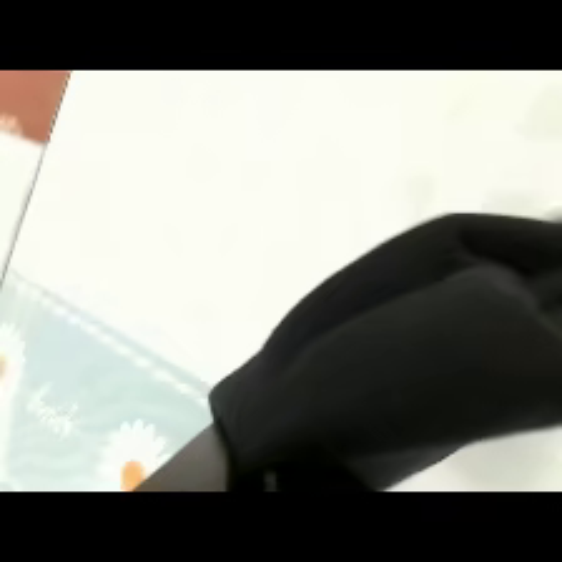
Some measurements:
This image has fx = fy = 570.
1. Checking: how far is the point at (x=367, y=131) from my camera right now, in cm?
It's 48.9 centimeters away.
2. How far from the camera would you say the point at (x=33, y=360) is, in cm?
Roughly 76.3 centimeters.
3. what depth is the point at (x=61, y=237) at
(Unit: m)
That's 0.756 meters.
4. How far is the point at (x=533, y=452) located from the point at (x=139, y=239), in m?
Close to 0.452 meters.
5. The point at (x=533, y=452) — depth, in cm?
The camera is 38.8 centimeters from the point at (x=533, y=452).
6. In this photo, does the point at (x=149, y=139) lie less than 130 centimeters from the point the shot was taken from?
Yes
